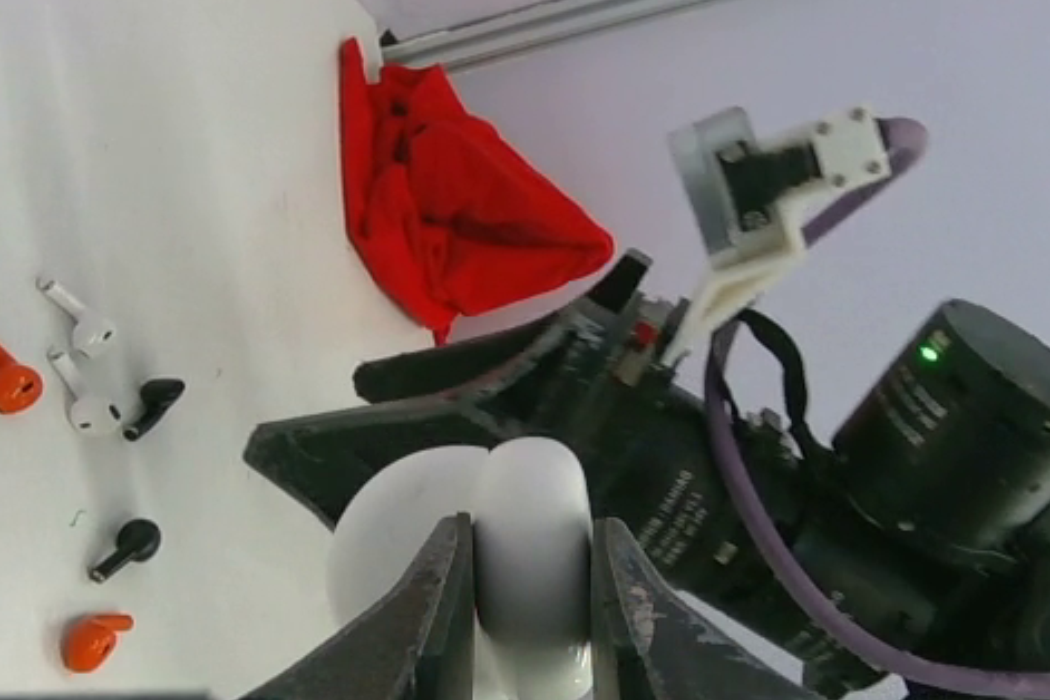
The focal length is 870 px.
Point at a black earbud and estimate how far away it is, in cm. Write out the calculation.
Location: (159, 395)
Edge pixels: (122, 435), (171, 380)
Size in the image = √((171 − 122)² + (435 − 380)²) = 74 px
Actual size ≈ 2.9 cm
Distance = focal length × actual size ÷ size in the image = 870 × 2.9 ÷ 74 = 34.1 cm
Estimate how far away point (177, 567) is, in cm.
34.7
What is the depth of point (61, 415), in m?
0.299
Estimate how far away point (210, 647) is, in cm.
35.9
